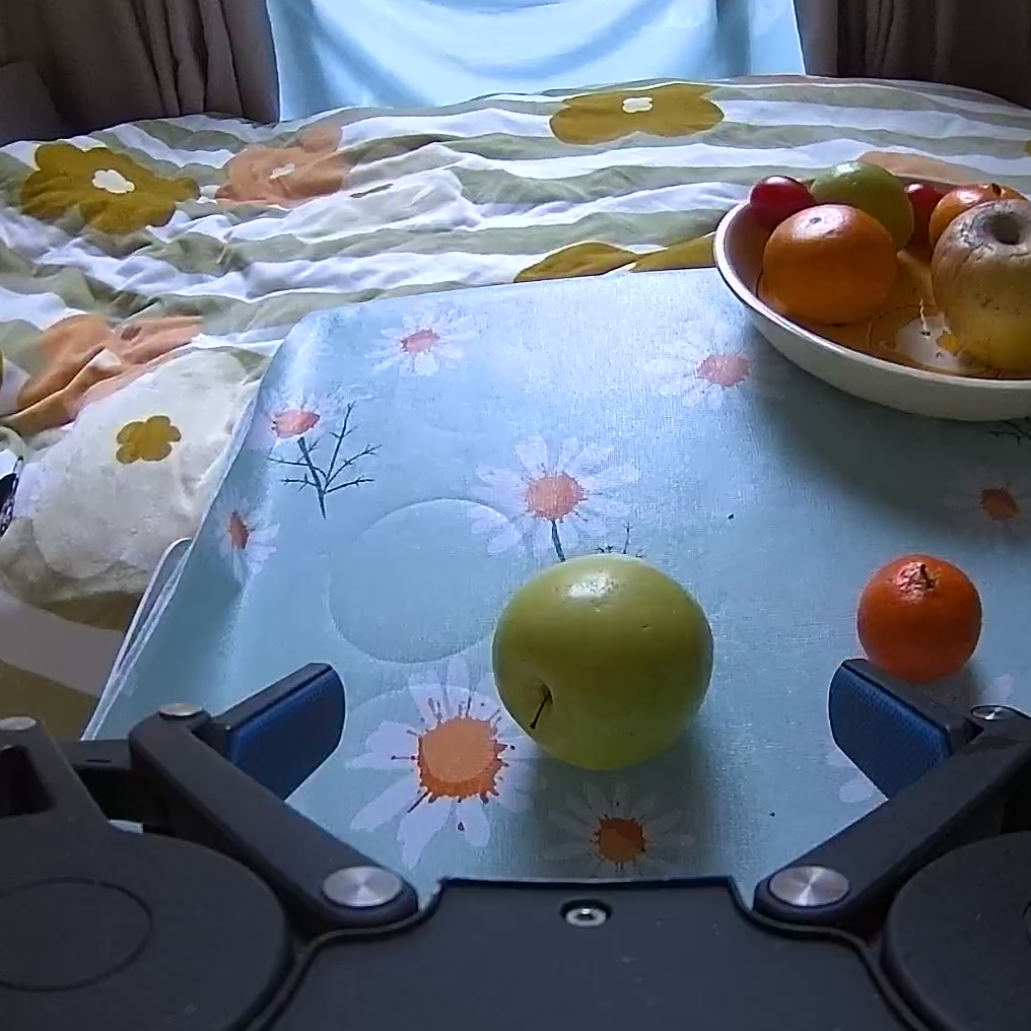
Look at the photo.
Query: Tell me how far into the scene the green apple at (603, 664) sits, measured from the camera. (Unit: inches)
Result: 6.7 in
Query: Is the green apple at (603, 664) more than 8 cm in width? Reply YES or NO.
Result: NO
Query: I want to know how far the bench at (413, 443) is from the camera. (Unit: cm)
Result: 30.5 cm
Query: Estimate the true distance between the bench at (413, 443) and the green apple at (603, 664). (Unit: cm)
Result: 16.5 cm
